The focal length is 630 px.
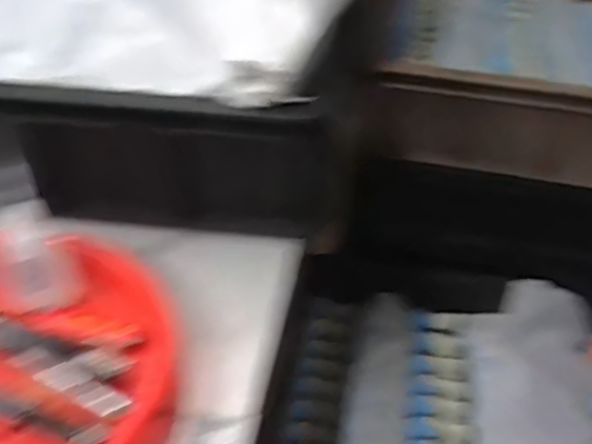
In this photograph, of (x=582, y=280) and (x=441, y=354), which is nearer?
(x=441, y=354)

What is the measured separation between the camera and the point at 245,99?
0.471 m

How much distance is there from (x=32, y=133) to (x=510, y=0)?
0.673 meters

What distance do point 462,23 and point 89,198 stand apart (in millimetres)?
554

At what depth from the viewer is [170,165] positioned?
0.537 meters

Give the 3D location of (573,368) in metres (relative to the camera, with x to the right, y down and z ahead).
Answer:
(0.301, 0.159, 0.652)

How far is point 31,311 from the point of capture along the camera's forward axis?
1.549 ft

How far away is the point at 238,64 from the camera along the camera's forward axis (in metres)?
0.470

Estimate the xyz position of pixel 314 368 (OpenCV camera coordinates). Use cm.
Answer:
(2.1, 15.8, 66.3)

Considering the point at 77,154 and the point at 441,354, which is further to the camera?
the point at 441,354

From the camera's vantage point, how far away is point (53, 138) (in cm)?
51.9

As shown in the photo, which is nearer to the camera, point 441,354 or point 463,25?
point 441,354

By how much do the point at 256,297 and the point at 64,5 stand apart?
336 millimetres

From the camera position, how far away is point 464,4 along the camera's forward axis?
0.885m

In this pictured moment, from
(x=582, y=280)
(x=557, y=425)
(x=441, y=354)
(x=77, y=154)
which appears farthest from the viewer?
(x=582, y=280)

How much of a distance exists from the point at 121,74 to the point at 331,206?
11.30 inches

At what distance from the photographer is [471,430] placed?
0.587 meters

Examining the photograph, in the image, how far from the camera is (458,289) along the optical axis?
0.753 meters

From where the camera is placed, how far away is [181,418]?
1.309 feet

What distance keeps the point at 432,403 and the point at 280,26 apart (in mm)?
386

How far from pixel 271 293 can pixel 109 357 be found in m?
0.126

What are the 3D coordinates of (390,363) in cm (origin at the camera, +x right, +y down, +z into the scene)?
(10.5, 15.7, 67.9)

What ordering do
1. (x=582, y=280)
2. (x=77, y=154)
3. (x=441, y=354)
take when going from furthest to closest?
1. (x=582, y=280)
2. (x=441, y=354)
3. (x=77, y=154)
